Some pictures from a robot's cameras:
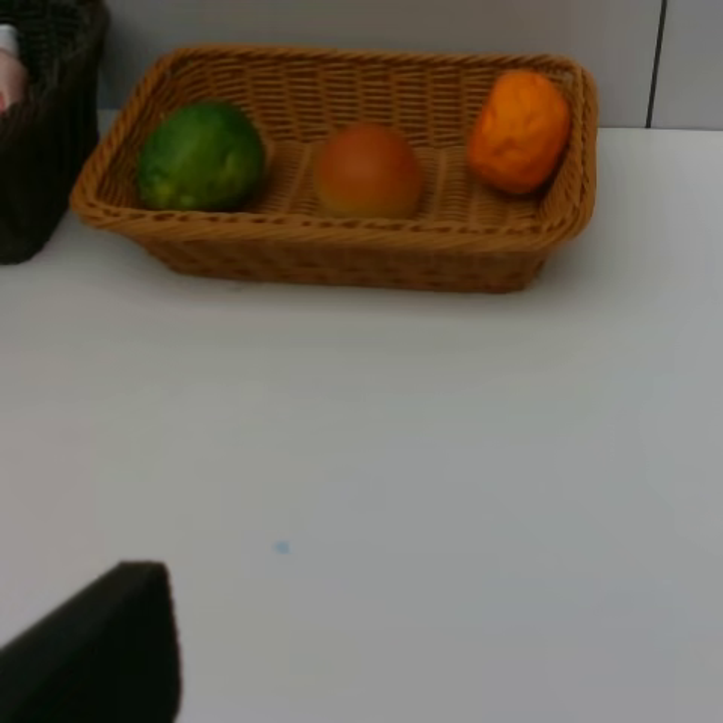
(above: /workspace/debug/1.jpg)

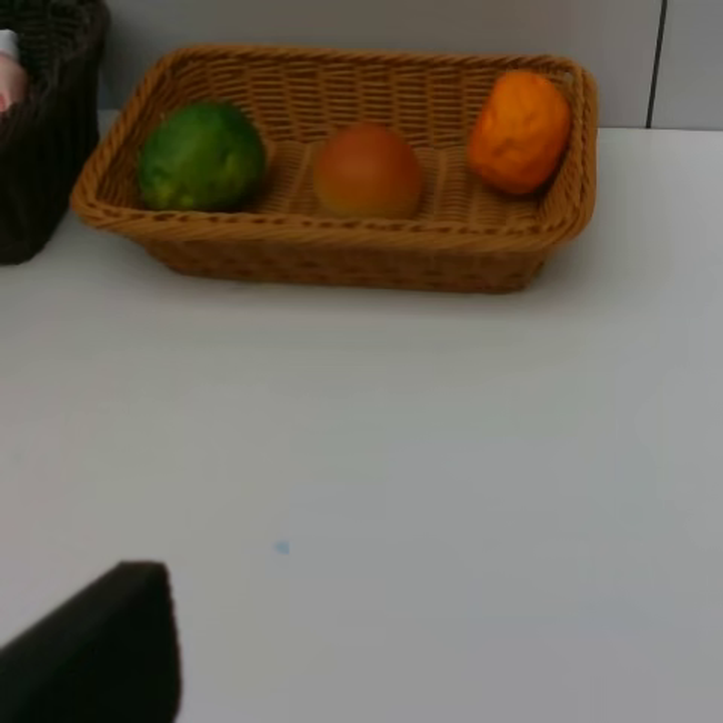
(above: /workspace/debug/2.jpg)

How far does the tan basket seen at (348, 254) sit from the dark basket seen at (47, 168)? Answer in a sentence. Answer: The segment joining the dark basket seen at (47, 168) and the tan basket seen at (348, 254) has a length of 8.3 in.
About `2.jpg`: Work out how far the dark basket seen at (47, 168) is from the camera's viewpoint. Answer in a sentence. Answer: The z-distance from the camera to the dark basket seen at (47, 168) is 22.6 in.
